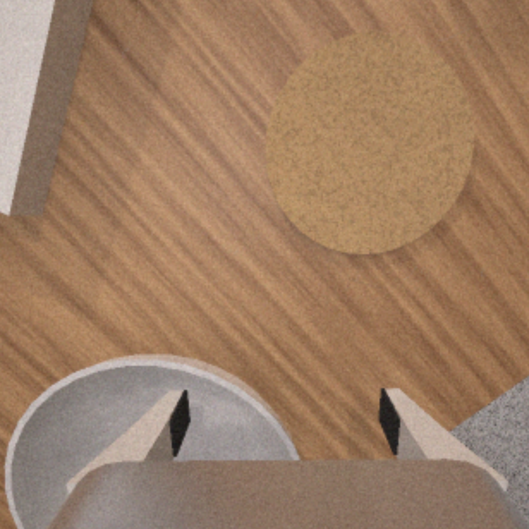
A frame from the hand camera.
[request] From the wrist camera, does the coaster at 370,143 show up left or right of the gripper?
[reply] right
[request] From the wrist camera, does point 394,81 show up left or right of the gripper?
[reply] right
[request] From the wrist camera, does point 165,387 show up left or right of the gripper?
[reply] left
